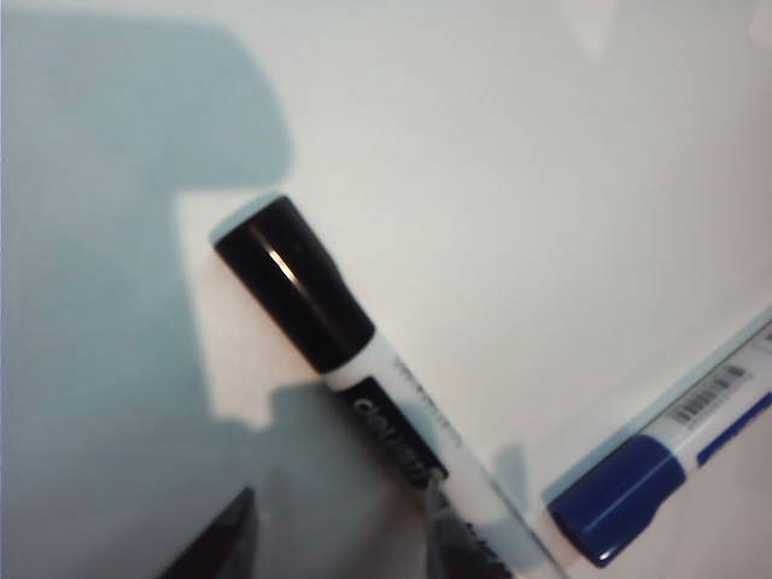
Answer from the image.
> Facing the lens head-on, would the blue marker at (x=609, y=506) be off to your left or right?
Left
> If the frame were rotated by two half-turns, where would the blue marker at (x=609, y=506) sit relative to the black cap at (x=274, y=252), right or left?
Right
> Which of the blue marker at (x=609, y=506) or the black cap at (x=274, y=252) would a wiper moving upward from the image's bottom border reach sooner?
The blue marker
